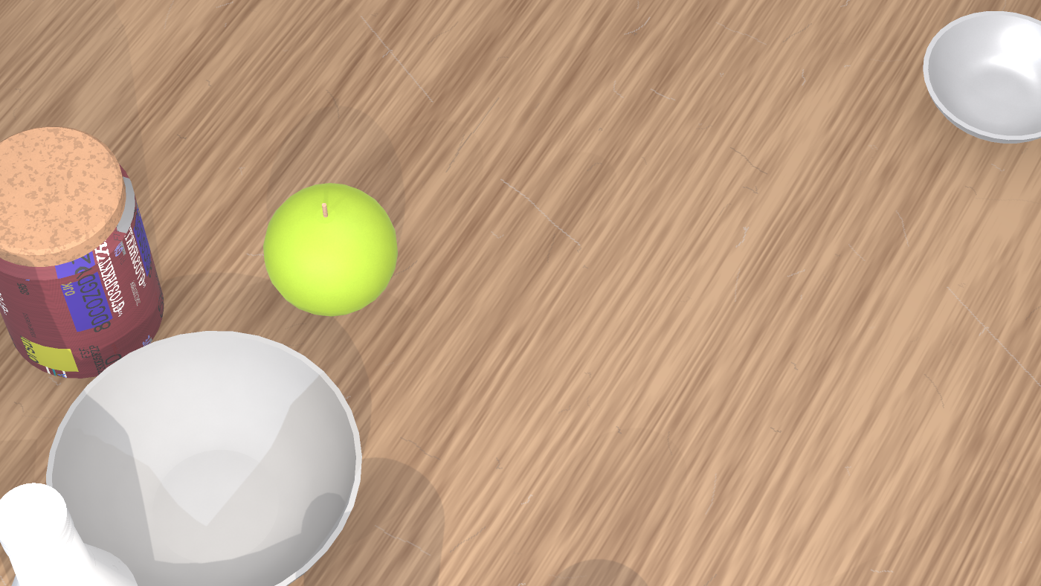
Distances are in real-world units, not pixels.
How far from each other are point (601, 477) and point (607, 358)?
74 mm

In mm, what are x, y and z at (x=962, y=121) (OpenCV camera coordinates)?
(255, -99, 1209)

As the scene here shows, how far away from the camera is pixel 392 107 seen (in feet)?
4.099

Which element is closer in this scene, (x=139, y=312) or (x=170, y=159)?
(x=139, y=312)

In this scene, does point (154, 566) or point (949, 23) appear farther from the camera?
point (949, 23)

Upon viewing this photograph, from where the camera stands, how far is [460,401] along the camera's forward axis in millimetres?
1144

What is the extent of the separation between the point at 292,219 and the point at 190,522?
17.0 centimetres

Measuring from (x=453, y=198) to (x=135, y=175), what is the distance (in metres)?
0.187

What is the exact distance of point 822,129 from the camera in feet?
4.068

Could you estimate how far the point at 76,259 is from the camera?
1.060m

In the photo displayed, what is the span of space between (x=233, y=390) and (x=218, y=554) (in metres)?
0.090

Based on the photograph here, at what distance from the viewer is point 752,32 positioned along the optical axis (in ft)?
4.195

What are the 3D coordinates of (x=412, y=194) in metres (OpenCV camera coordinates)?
(-0.063, -0.057, 1.216)

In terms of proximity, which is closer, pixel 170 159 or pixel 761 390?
pixel 761 390

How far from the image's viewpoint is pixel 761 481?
1118 mm

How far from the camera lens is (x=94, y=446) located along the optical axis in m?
1.099

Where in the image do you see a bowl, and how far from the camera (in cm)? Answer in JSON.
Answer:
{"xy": [988, 75], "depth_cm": 125.5}

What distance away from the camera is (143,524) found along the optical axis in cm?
110.0
